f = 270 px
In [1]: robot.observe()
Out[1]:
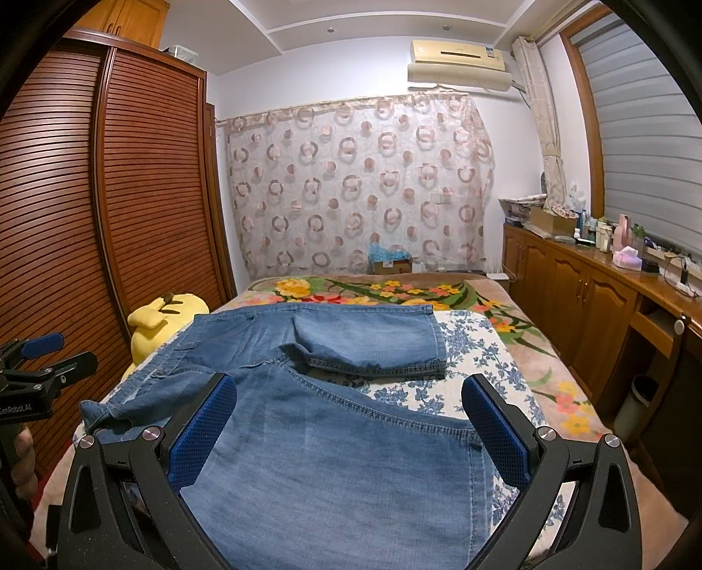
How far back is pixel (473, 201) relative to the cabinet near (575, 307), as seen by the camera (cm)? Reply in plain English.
From the viewpoint, pixel (473, 201) is farther than the cabinet near (575, 307) by approximately 81 cm.
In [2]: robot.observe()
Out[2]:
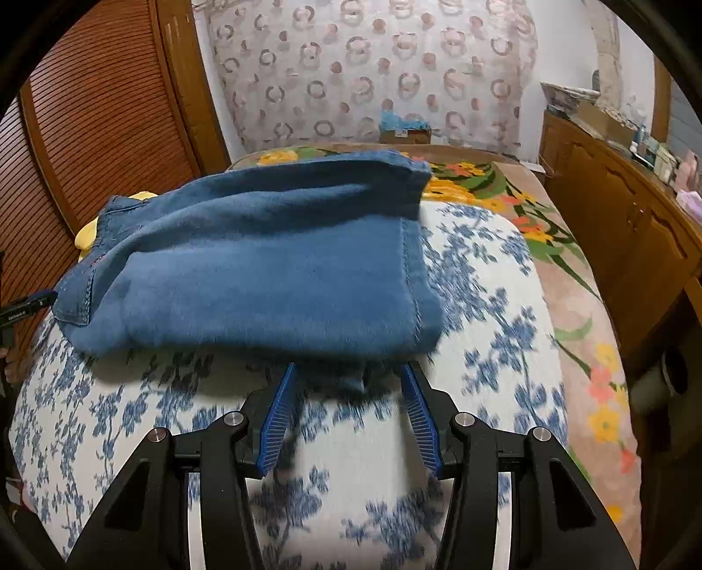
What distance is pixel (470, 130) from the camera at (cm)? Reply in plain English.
The depth of pixel (470, 130) is 152 cm.
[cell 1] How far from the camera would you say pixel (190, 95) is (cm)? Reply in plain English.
Along the camera's viewing axis, pixel (190, 95) is 103 cm out.
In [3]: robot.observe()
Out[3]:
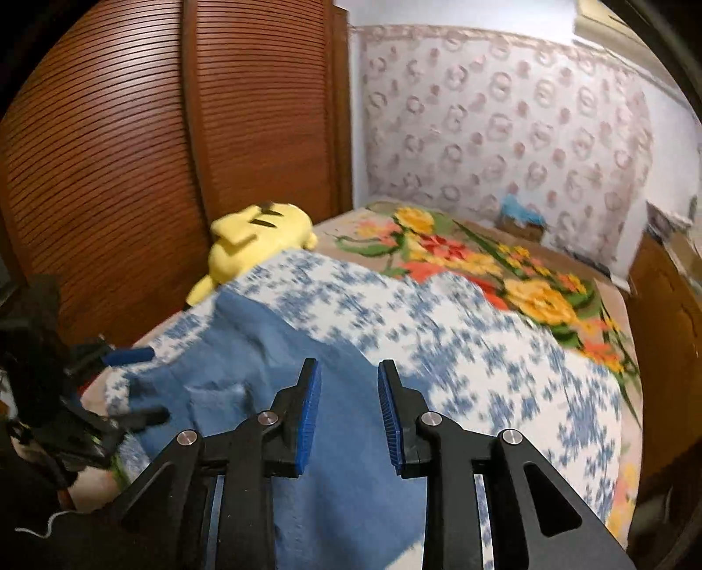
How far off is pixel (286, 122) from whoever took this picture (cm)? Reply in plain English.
From where the picture was taken, pixel (286, 122) is about 95 cm away.
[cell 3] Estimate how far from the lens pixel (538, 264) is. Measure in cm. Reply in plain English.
The range from the camera to pixel (538, 264) is 108 cm.
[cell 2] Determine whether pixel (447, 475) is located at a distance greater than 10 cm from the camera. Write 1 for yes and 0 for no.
0
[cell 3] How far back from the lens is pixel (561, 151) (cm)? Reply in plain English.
The estimated depth of pixel (561, 151) from the camera is 124 cm.
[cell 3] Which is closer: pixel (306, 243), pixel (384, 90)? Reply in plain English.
Comparing how far pixel (306, 243) and pixel (384, 90) are from the camera, the nearer is pixel (306, 243).
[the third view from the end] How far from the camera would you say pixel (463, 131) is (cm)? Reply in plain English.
Pixel (463, 131) sits 175 cm from the camera.
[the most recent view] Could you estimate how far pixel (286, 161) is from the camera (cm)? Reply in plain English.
The camera sees pixel (286, 161) at a depth of 105 cm.
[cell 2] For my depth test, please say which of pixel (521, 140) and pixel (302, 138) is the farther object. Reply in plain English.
Comparing pixel (302, 138) and pixel (521, 140), the more distant object is pixel (302, 138).
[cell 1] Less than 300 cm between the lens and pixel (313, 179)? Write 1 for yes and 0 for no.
1
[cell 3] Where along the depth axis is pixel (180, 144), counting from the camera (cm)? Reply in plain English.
The distance from the camera to pixel (180, 144) is 66 cm.
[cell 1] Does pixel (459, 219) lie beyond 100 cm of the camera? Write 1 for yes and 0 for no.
1
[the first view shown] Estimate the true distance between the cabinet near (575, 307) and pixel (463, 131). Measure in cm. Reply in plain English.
The segment joining the cabinet near (575, 307) and pixel (463, 131) has a length of 155 cm.
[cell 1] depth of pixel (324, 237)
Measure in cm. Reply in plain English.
The depth of pixel (324, 237) is 225 cm.
